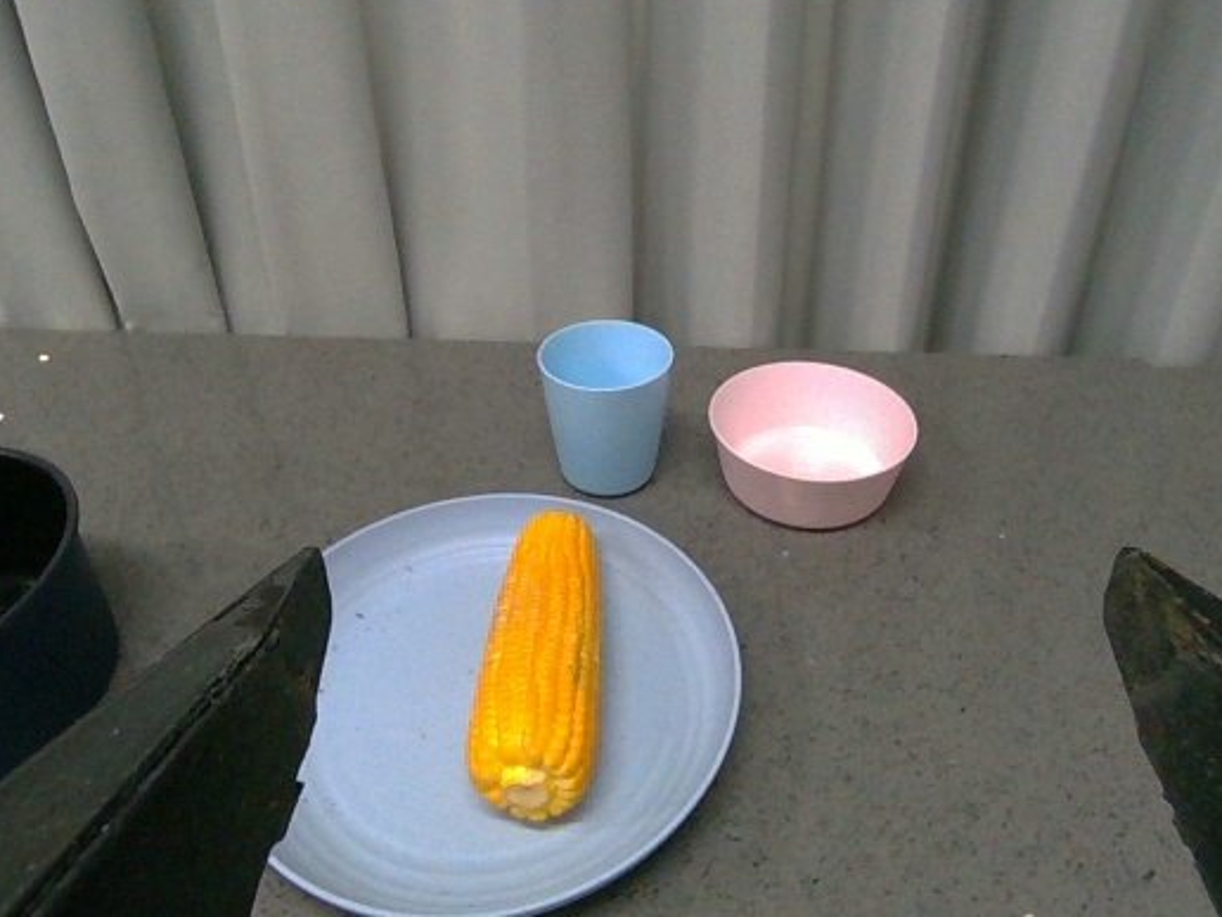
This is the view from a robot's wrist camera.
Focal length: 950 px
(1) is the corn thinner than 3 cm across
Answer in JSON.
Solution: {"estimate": false}
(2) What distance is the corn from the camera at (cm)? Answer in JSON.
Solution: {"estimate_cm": 35.8}
